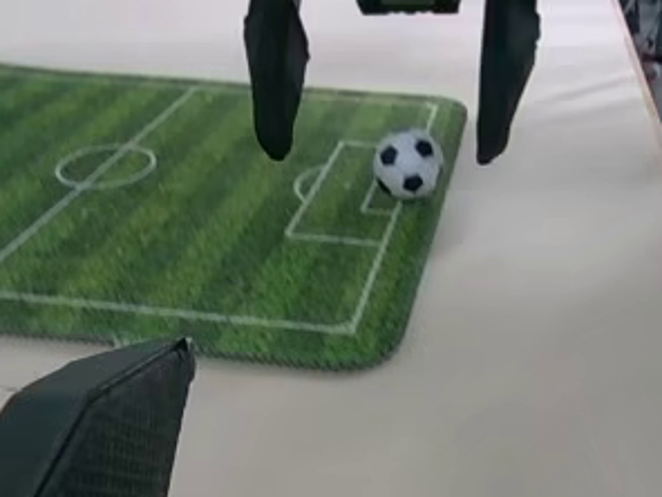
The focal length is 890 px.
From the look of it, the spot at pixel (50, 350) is 21.7cm from the camera.
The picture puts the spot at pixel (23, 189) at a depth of 29.6cm.
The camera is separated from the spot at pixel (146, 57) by 42.5cm.
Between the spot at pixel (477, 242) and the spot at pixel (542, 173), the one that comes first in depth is the spot at pixel (477, 242).
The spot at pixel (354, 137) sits 33.3cm from the camera.
